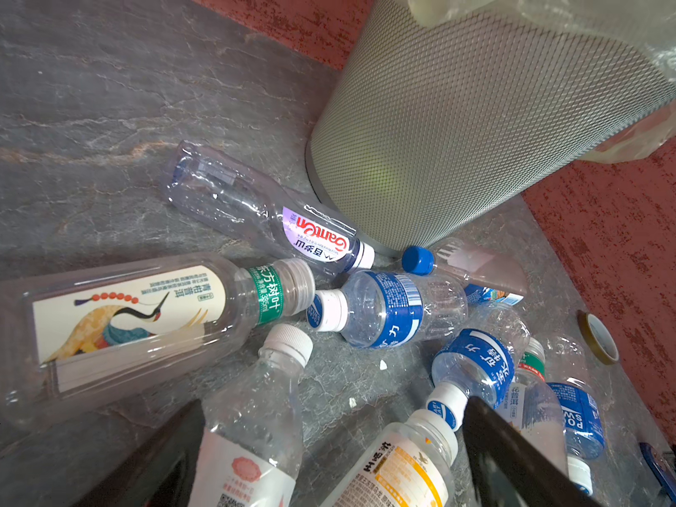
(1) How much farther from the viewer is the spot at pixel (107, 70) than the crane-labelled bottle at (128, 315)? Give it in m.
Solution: 0.127
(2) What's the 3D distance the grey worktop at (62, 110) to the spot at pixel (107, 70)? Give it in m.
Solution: 0.066
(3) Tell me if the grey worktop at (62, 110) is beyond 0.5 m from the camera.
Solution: No
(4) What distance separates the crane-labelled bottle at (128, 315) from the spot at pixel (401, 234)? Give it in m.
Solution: 0.258
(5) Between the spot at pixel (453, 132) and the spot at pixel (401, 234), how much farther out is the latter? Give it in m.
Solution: 0.097
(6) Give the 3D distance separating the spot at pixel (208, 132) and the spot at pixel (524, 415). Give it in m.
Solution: 0.394
